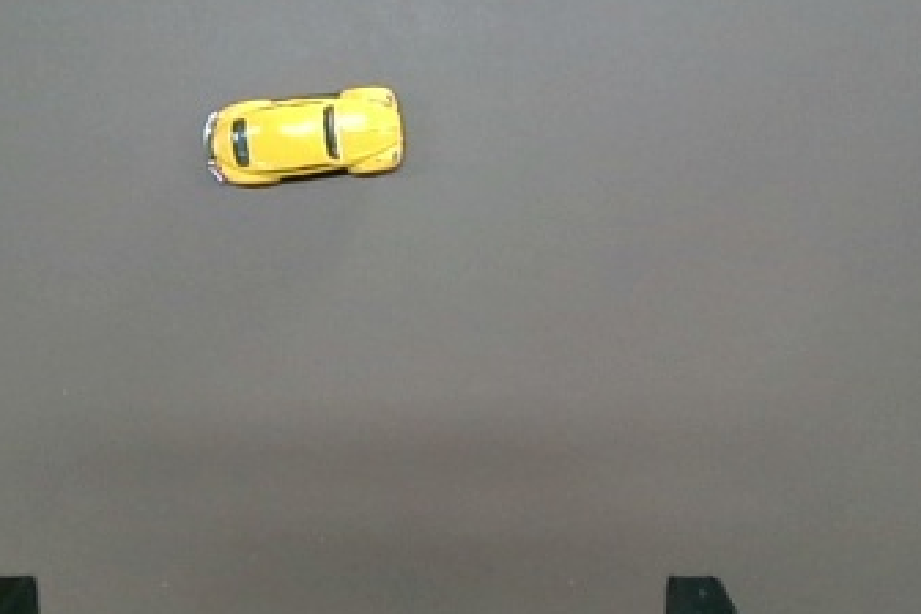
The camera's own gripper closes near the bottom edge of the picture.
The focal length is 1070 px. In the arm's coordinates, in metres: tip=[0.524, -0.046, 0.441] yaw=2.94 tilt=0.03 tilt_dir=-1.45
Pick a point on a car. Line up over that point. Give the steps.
Car: at (264, 141)
Going straight down, the gripper lands at: (414, 257)
Error right in the picture ≈ -0.081 m
Error up in the picture ≈ 0.068 m
Picture right, in the arm's axes = (cos(yaw), sin(yaw)) = (cos(2.94), sin(2.94)) = (-0.980, 0.200)
Picture up, in the arm's axes = (-sin(yaw), cos(yaw)) = (-0.200, -0.980)
Move = error right · picture right + error up · picture up = -0.081 · (-0.980, 0.200) + 0.068 · (-0.200, -0.980) = (0.066, -0.083) m
Target = tip + move = (0.524, -0.046) + (0.066, -0.083) = (0.590, -0.129) m
Length of the move = √(0.066² + (-0.083)²) = 0.106 m
Already lined up (within 0.02 m)? 0.106 ≥ 0.02, so no
